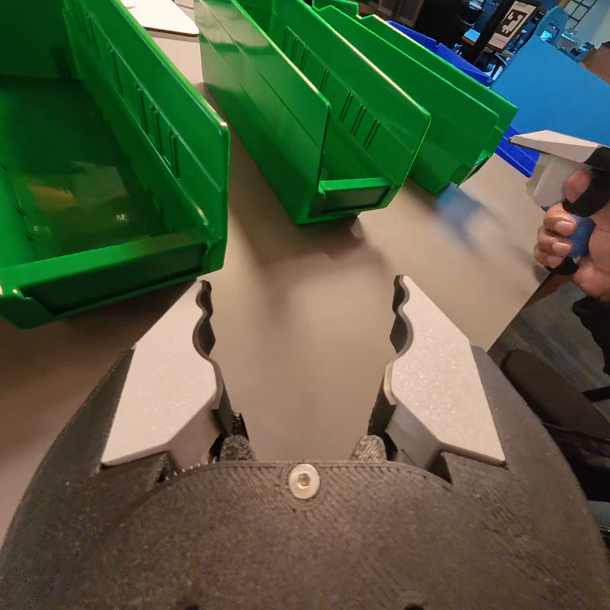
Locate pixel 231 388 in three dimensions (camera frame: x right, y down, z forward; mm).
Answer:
(-44, 49, 156)

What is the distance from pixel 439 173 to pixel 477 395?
1.165ft

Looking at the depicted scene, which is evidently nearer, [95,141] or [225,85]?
[95,141]

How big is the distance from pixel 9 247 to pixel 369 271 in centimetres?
23.6

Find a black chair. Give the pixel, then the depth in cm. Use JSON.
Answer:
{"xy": [549, 415], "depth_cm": 33.8}

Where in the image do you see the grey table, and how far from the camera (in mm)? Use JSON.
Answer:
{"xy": [414, 262], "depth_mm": 273}

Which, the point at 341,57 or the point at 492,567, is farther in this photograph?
the point at 341,57

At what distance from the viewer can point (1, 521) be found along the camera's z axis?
10.4 centimetres

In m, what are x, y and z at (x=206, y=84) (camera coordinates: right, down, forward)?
(-0.123, -0.275, 0.326)

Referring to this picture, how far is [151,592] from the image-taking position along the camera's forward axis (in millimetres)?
38

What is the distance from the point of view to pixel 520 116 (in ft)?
2.23

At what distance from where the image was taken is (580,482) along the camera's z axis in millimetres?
276

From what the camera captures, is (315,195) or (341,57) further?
(341,57)

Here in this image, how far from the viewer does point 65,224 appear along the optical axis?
0.18 metres

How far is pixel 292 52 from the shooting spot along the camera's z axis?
12.05 inches

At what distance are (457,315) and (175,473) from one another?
0.26m

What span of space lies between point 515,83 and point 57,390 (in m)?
1.05

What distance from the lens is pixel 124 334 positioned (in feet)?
0.51

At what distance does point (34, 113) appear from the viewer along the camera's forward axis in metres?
0.22
